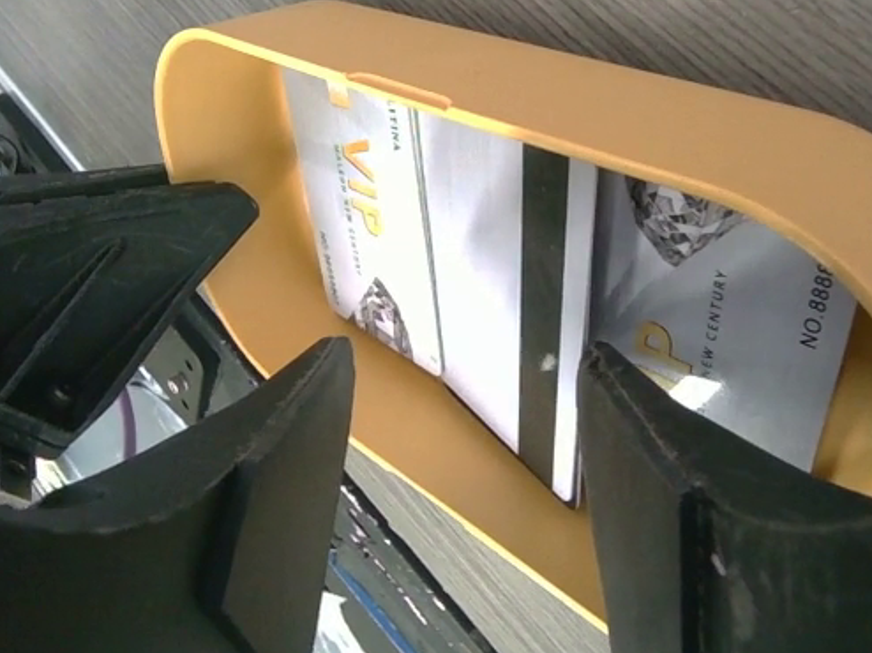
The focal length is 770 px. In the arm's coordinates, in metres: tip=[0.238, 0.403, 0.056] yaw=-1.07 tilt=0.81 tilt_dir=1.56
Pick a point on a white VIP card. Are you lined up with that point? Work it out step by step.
White VIP card: at (350, 127)
Going straight down, the gripper lands at: (526, 310)
Gap right in the picture ≈ -0.058 m
Gap up in the picture ≈ 0.027 m
Picture right, in the arm's axes = (cos(yaw), sin(yaw)) = (cos(-1.07), sin(-1.07)) = (0.480, -0.877)
Picture up, in the arm's axes = (-sin(yaw), cos(yaw)) = (0.877, 0.480)
Move = gap right × picture right + gap up × picture up = -0.058 × (0.480, -0.877) + 0.027 × (0.877, 0.480) = (-0.004, 0.064) m
Target = tip + move = (0.238, 0.403) + (-0.004, 0.064) = (0.234, 0.467) m
Distance to move = √((-0.004)² + 0.064²) = 0.064 m
Lined up (within 0.02 m)? 0.064 ≥ 0.02, so no
